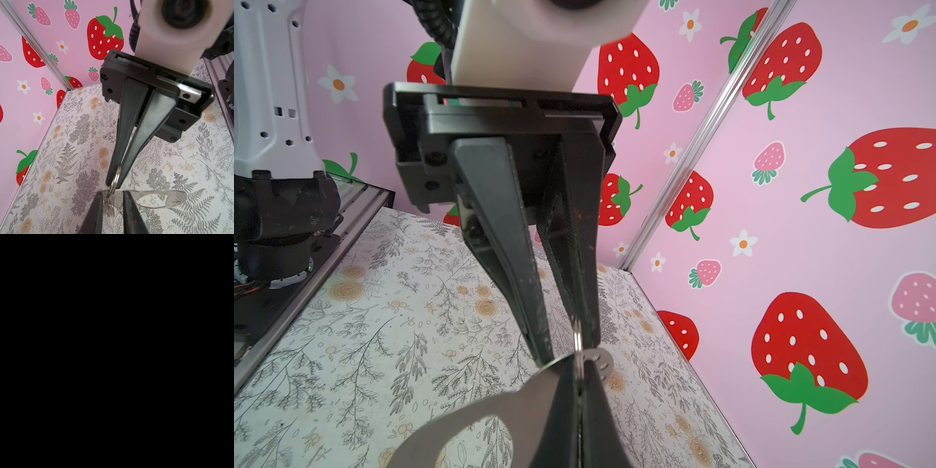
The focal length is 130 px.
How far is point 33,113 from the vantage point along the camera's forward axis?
0.628m

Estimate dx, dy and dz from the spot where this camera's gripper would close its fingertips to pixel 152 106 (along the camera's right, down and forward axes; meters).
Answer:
(0.031, -0.062, 0.012)

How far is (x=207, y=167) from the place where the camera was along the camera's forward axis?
1.066ft

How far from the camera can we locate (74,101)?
28.07 inches

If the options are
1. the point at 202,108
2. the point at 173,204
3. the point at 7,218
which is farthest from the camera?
the point at 7,218

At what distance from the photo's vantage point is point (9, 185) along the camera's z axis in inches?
19.60

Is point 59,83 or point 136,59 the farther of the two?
point 59,83

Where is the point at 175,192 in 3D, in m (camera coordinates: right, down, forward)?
(0.141, 0.169, 0.309)

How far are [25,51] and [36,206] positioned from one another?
0.636 m

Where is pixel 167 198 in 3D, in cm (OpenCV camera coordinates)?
(12.1, 18.3, 30.8)

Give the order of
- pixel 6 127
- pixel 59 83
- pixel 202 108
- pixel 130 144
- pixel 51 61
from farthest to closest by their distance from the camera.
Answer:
pixel 59 83, pixel 51 61, pixel 6 127, pixel 202 108, pixel 130 144

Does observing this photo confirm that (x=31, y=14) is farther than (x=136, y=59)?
Yes

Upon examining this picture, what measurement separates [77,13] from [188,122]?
620 millimetres

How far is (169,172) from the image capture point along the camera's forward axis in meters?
0.348

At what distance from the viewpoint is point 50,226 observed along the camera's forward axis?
37.5 cm

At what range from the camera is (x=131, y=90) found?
0.355 ft

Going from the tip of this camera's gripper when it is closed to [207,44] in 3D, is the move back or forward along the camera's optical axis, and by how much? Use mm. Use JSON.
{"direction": "back", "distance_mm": 25}

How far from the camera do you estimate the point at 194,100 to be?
0.391 feet

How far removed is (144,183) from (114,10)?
0.584 meters

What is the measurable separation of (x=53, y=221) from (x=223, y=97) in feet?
2.039

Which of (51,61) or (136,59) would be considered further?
(51,61)

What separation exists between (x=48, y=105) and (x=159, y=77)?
0.725 m

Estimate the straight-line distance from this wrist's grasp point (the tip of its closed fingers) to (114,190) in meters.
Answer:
0.005

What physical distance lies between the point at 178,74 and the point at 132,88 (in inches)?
1.69

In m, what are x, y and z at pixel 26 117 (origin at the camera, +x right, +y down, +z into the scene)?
(-0.419, 0.004, 0.592)

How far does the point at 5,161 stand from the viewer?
49.7 centimetres

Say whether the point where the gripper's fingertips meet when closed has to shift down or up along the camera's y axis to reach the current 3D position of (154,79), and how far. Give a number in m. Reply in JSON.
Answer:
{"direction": "up", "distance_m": 0.084}
